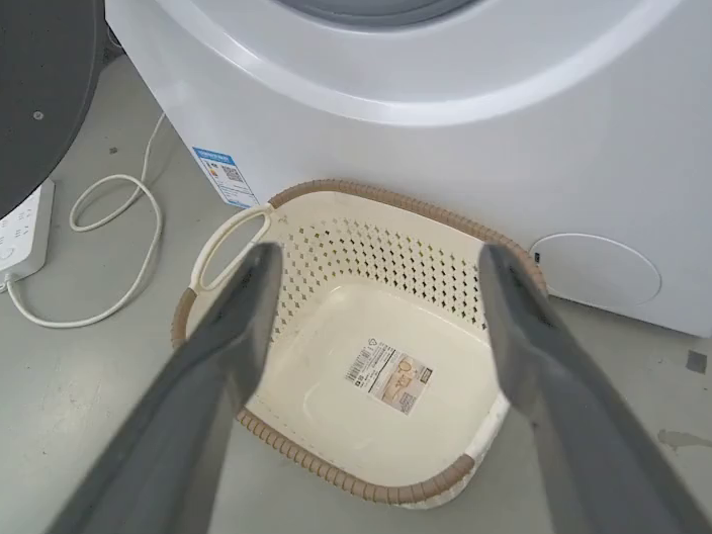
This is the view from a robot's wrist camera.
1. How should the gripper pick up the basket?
Grip it firmly by the rim or a handle and lift it slowly, keeping it level.
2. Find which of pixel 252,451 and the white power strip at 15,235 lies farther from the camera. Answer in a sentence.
Ranking pixel 252,451 and the white power strip at 15,235 by depth, the farther comes out as the white power strip at 15,235.
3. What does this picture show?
An empty cream-colored plastic basket with a brown rim sits on a grey floor in front of a white front-loading appliance, with two gripper fingers reaching in from the bottom.
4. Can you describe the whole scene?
A cream basket with perforated sides and a brown wrapped-look rim rests on a grey floor, with a printed label on its inside bottom. Behind it stands a large white appliance that looks like a washing machine, with a blue and white sticker near its lower corner. On the left are a white power strip with a looping white cord and part of a dark round object, while two blurry grey gripper fingers show in the foreground.
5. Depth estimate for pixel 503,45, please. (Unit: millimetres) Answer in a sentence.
The photo places pixel 503,45 at a depth of 331 mm.
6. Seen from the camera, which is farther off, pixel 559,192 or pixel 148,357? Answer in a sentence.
Given pixel 559,192 and pixel 148,357, the farther one from the lens is pixel 148,357.
